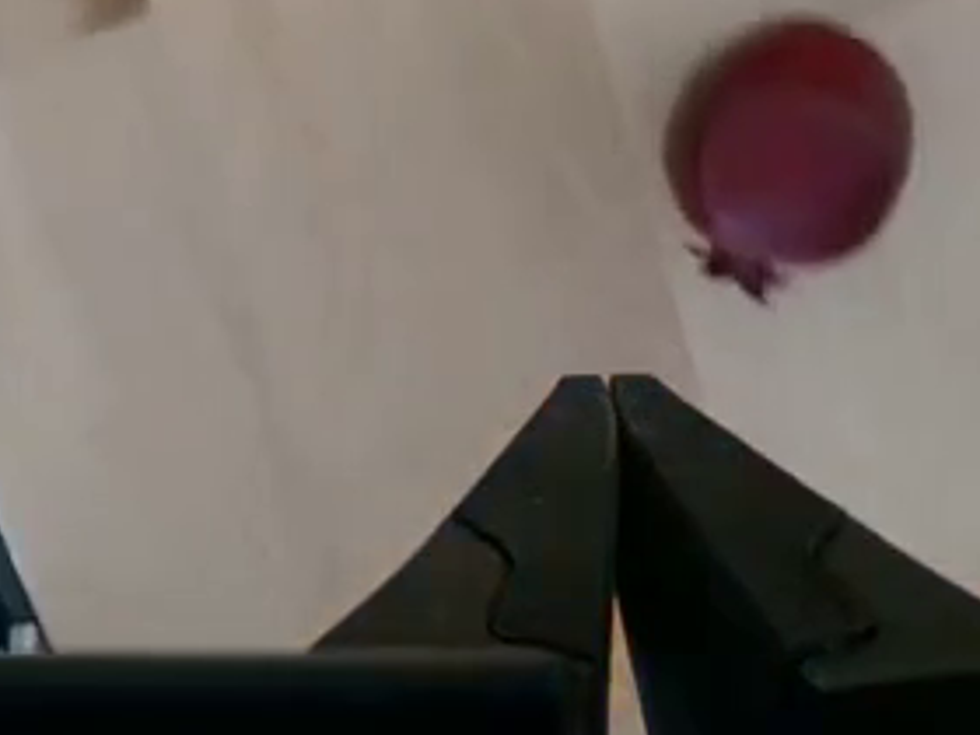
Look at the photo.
gripper opening for the dark red round fruit located at x=792, y=117 = 4.5 centimeters
